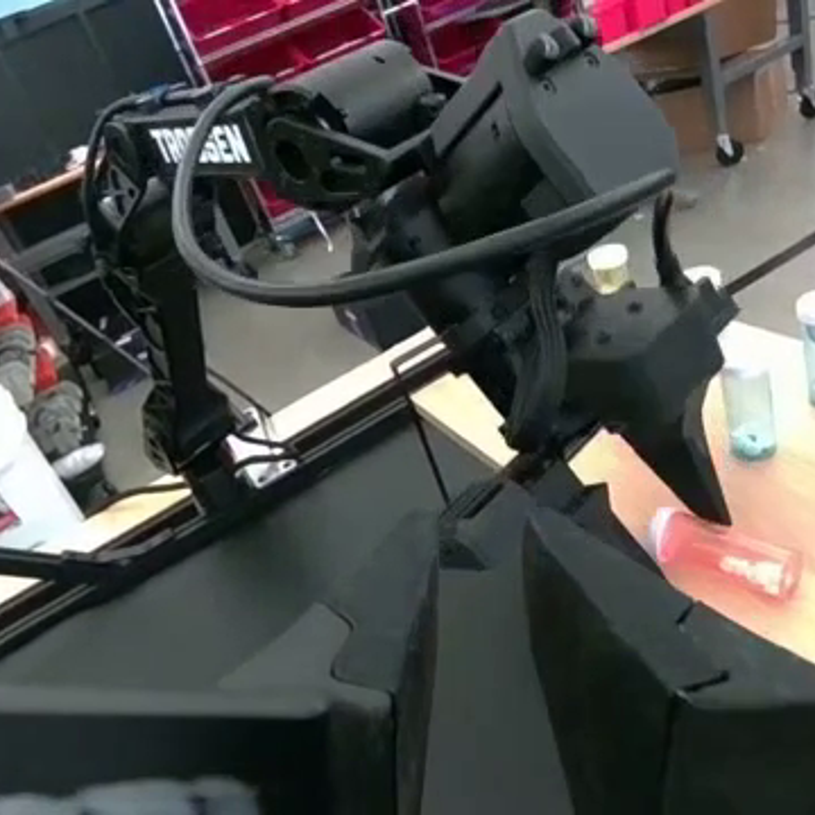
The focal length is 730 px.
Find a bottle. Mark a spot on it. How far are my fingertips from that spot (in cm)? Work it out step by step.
Where the fingertips would meet: pixel (477, 536), depth ≈ 10.9 cm
Bottle: pixel (687, 542), depth ≈ 35.0 cm
Forward = object depth − fingertip depth = 35.0 − 10.9 = 24.1 cm
Right of the fingertips ≈ 12.4 cm
Down from the fingertips ≈ 4.4 cm
Distance = √(forward² + right² + down²) = √(24.1² + 12.4² + 4.4²) = 27.5 cm
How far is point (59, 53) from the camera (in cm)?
395.6
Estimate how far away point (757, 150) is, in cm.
347.9
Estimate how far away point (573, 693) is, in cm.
8.2
